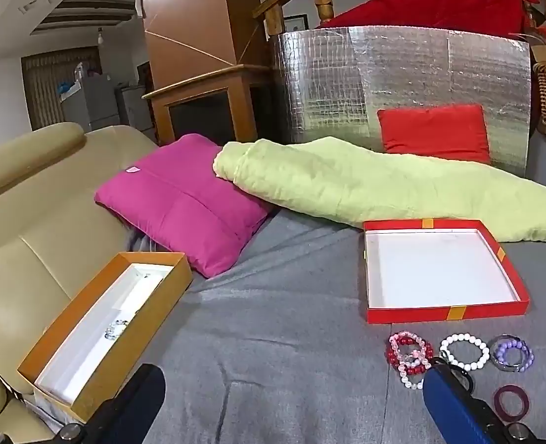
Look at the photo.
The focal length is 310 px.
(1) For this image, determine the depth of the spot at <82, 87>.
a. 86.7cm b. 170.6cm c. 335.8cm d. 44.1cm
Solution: c
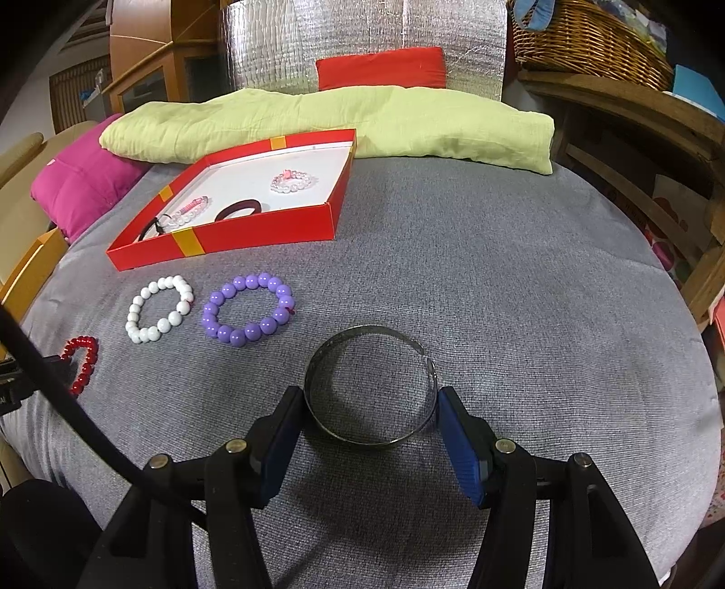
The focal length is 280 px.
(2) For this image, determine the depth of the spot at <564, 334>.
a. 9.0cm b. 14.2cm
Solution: b
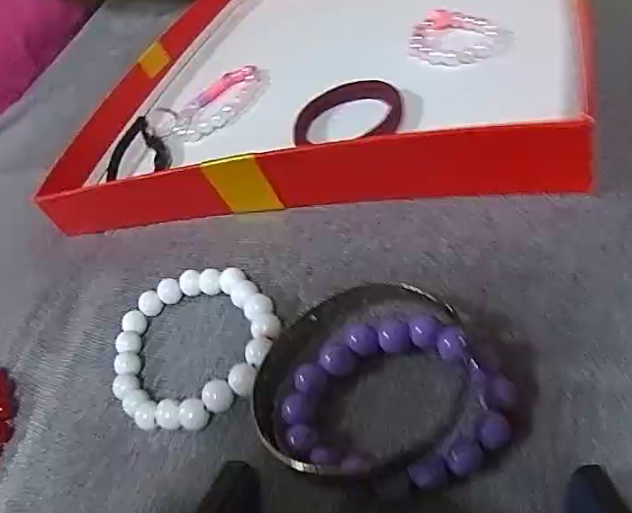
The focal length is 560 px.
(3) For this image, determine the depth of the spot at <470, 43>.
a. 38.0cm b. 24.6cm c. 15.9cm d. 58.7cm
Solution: b
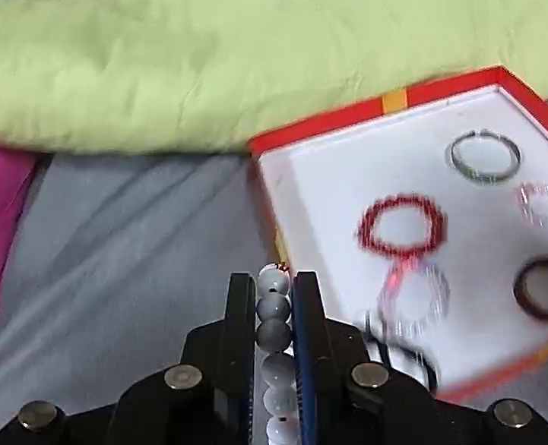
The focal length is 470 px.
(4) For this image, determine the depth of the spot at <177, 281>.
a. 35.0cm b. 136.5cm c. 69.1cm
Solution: a
